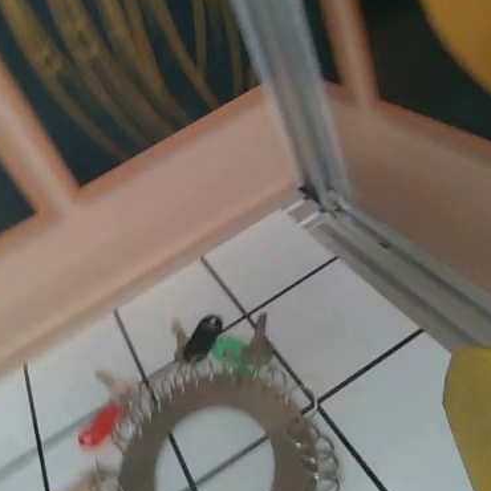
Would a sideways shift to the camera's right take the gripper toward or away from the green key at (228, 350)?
toward
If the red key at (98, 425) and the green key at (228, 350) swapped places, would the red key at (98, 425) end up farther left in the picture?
no
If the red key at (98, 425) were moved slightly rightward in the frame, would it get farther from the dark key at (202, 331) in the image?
no
